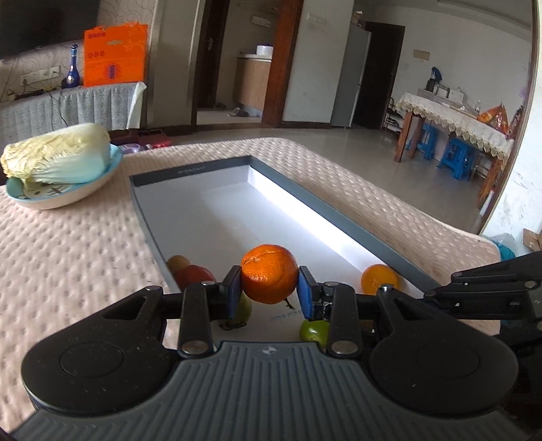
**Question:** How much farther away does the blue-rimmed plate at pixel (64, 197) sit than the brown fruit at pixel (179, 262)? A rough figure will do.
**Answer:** 0.05 metres.

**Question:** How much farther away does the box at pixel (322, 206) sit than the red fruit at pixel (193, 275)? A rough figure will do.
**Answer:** 0.10 metres.

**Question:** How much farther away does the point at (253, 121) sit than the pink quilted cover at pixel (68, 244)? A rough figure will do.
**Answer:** 2.59 metres.

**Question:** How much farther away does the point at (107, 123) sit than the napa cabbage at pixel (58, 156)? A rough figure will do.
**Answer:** 1.06 metres.

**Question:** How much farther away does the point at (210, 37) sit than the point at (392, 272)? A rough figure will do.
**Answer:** 2.49 metres.

